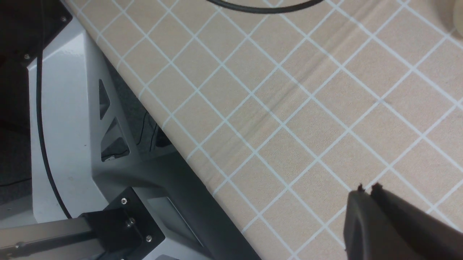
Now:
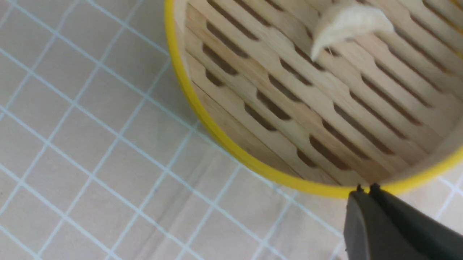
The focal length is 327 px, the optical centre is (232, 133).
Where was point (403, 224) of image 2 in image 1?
on the gripper
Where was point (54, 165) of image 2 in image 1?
out of view
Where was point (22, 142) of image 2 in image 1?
out of view
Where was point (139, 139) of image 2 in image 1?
out of view
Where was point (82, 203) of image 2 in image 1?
out of view
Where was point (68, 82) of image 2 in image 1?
out of view
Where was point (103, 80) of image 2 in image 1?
out of view
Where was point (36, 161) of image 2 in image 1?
out of view
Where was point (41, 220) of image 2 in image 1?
out of view
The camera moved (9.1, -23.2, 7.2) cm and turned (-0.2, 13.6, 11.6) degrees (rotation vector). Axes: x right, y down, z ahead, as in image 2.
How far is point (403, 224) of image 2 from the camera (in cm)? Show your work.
Same point in image 1: it moves with the camera, so can't triangulate
Depth by eye ≈ 9.7 cm
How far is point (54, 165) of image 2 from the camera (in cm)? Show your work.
Same point in image 1: out of view, so can't triangulate
Depth by eye ≈ 27.3 cm
